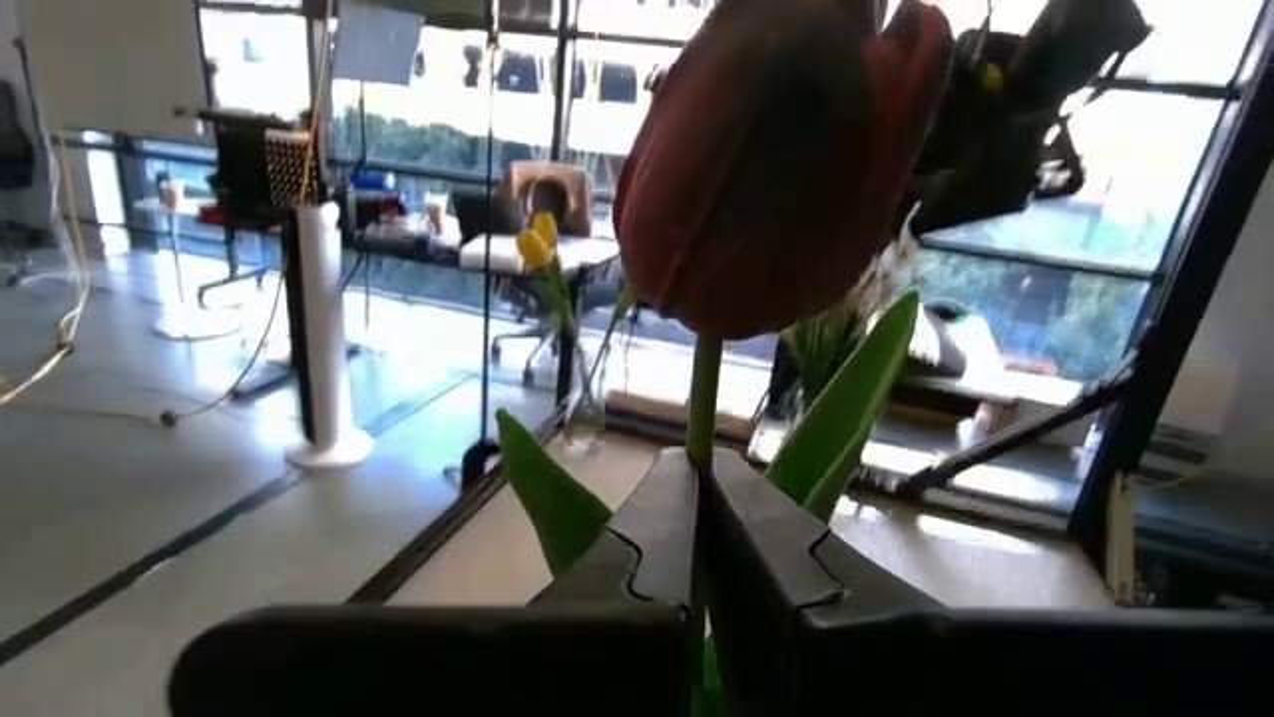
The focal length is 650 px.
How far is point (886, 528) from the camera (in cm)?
80.9
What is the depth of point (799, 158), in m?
0.077
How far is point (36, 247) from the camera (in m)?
3.809
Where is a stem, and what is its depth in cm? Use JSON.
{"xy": [701, 427], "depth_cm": 10.5}
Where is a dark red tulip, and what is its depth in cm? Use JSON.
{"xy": [793, 106], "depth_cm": 7.5}
